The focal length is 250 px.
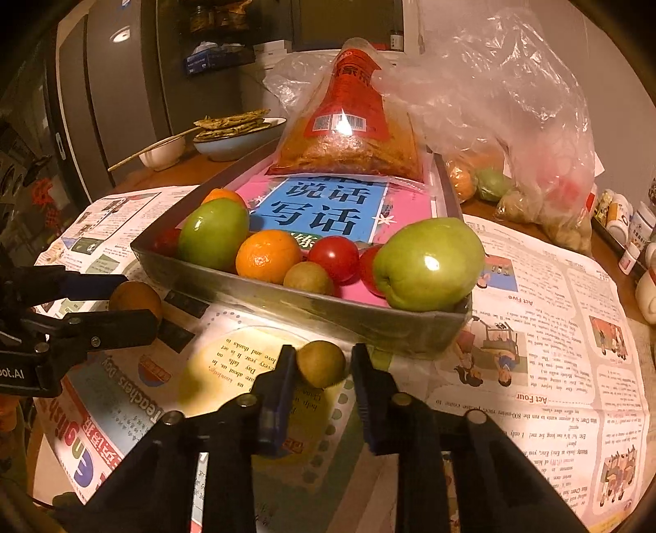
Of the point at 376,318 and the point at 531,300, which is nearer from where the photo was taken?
the point at 376,318

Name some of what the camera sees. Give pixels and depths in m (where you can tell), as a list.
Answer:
- small brownish-green fruit [321,364]: 0.108 m
- metal tray [328,311]: 0.113 m
- newspaper [545,369]
- green apple [426,264]: 0.089 m

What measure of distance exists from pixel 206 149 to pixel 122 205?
177mm

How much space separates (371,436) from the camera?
6.6 cm

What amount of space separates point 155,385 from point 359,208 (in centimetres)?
20.8

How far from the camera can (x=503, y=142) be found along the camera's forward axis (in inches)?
7.36

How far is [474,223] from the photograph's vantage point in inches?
8.54

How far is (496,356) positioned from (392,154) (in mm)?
218

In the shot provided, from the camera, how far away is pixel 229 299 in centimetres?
14.3

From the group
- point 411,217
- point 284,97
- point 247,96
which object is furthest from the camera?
point 247,96

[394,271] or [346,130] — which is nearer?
[394,271]

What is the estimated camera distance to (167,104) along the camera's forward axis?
2.030 feet

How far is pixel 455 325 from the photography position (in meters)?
0.097

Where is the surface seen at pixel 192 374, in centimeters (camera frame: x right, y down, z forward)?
(-7.6, 5.0, 12.3)

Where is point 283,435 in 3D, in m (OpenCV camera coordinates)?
(-0.014, 0.048, 0.071)

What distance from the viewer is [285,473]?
0.089 m

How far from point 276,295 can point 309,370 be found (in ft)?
0.124

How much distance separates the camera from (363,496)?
80 millimetres
